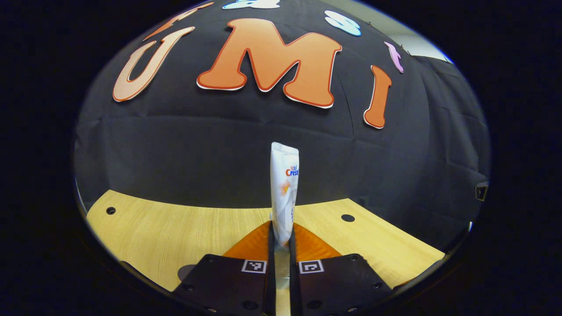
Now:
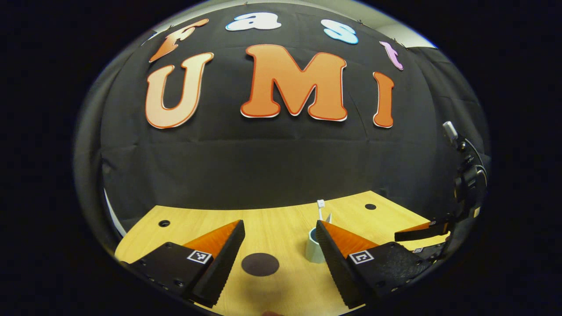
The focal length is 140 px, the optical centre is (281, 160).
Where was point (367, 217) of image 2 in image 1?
[343, 230]
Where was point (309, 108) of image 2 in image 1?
[285, 86]
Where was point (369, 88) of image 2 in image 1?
[364, 81]
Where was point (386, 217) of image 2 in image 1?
[366, 232]
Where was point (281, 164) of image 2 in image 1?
[238, 155]
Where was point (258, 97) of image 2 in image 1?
[222, 66]
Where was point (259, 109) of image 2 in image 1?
[219, 79]
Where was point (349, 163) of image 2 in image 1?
[328, 163]
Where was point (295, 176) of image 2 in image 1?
[256, 172]
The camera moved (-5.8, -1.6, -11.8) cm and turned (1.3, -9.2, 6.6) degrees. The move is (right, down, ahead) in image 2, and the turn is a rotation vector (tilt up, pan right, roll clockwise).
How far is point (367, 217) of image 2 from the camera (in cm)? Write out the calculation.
In image 1: (343, 230)
Lens distortion: too large to triangulate
Depth by eye ≈ 45.1 cm
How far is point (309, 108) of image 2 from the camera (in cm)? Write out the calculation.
In image 1: (285, 86)
Lens distortion: too large to triangulate
Depth by eye ≈ 43.9 cm
